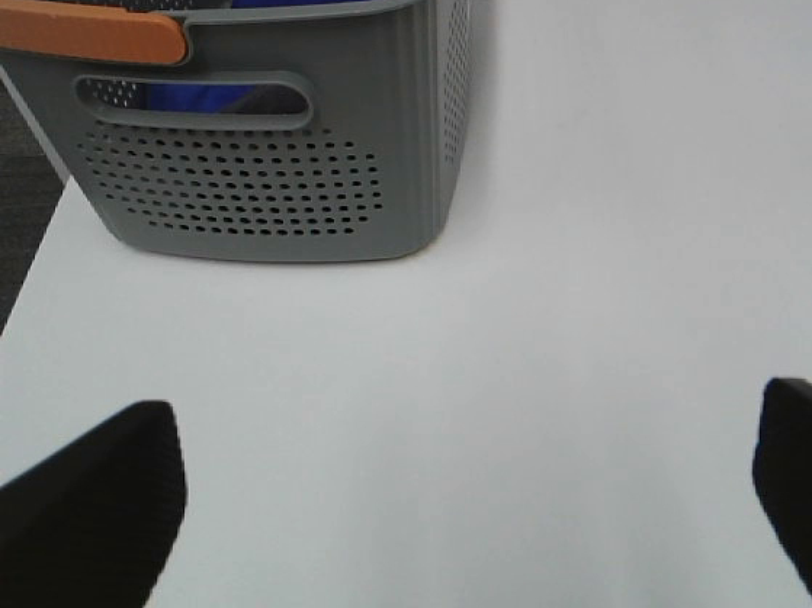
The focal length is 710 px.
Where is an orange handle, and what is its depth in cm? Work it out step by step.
Location: (87, 29)
Edges: (90, 60), (95, 7)
Size in the image = √((95 - 90)² + (60 - 7)²) = 53 px
Physical size ≈ 2.5 cm
Distance from the camera = focal length · physical size / size in the image = 710 · 2.5 / 53 = 33.5 cm
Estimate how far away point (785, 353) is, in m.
0.429
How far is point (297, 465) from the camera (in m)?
0.383
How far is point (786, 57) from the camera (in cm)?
62.3
